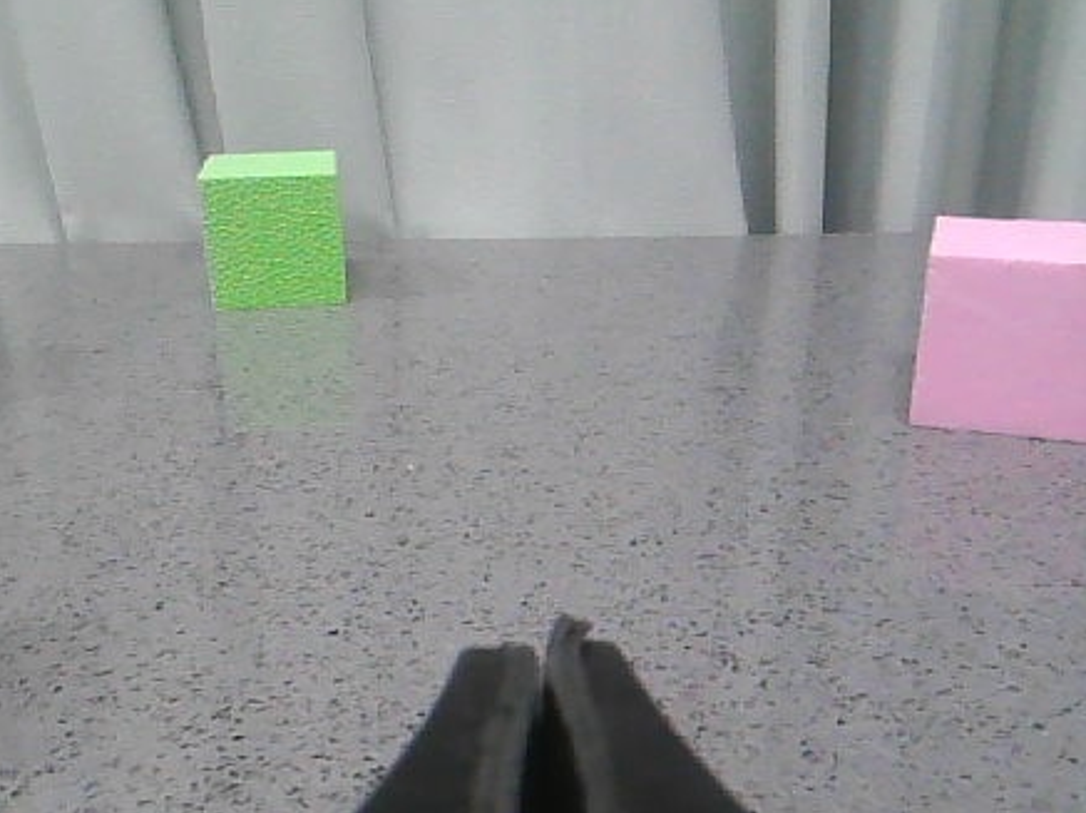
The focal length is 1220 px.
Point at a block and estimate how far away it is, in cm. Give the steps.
Location: (1027, 309)
Edges: (1014, 433), (1038, 223)
Apparent size = √((1038 - 1014)² + (433 - 223)²) = 211 px
Physical size ≈ 7.4 cm
Distance = focal length × physical size / apparent size = 1220 × 7.4 / 211 = 42.8 cm
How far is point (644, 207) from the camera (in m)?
0.678
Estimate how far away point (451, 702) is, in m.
0.100
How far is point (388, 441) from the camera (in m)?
0.415
